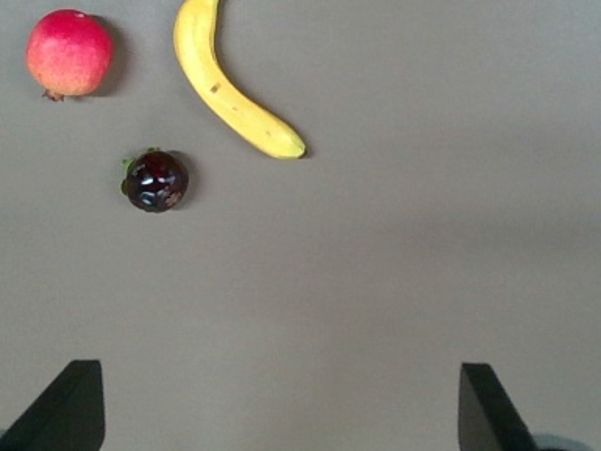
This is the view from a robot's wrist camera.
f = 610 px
Does the banana lie left or right of the jaws?
Answer: Left
In end-effector terms, how much left/right and up/down until the tool tip points at the small dark fruit? No need to be exact. Spell it out.
Answer: Left fifteen centimetres, then up one centimetre
How far away along the pointing direction is the small dark fruit from the gripper fingertips? No need to be exact. Spell it out.
Answer: Forty-two centimetres
